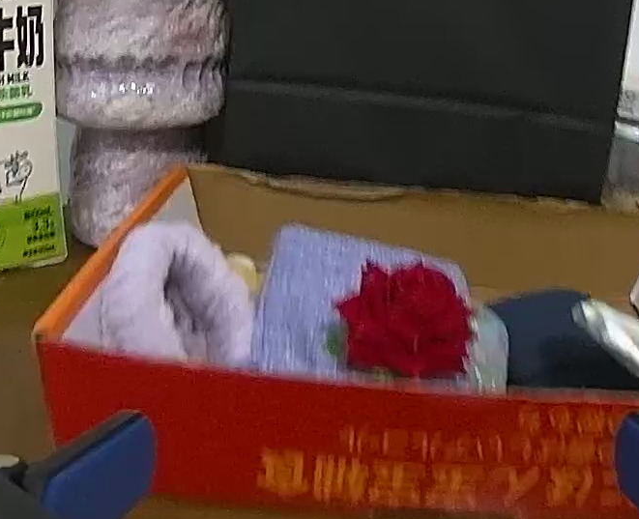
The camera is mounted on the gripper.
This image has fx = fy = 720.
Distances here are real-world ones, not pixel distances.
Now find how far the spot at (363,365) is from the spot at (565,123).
250 mm or so.
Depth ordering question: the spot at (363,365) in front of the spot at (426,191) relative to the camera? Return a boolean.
True
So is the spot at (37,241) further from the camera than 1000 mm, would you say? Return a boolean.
False
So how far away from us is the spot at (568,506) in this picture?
266 mm or so.
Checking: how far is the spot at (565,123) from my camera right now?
About 439 mm from the camera.
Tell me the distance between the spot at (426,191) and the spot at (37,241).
About 260 mm.
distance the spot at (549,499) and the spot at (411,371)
They're about 77 mm apart.
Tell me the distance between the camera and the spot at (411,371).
273 mm or so.
